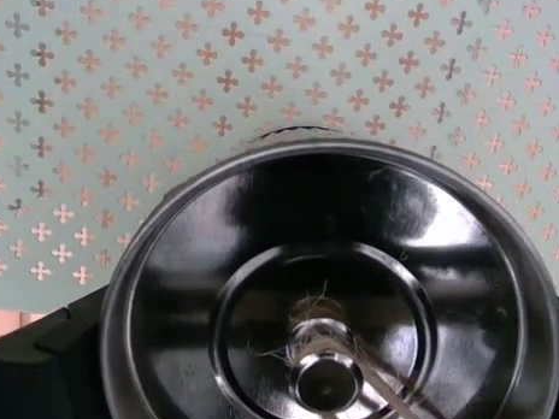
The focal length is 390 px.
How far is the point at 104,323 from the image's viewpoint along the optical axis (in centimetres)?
6.8

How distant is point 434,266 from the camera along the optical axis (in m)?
0.074

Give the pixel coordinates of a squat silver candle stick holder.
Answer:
(328, 291)

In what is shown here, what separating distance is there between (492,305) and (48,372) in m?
0.076

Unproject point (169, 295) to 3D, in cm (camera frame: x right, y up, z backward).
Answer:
(-2.1, -1.6, -7.4)

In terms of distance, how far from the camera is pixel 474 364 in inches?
3.01

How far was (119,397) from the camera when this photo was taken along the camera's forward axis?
2.78 inches

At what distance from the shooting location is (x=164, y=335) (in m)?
0.076

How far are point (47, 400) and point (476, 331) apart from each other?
0.075m

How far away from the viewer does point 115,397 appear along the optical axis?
0.070m

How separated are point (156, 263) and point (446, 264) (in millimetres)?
54

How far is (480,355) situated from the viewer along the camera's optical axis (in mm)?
76

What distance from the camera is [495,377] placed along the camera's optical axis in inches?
2.99

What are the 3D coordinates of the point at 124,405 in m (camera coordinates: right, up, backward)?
(-0.029, -0.036, -0.071)
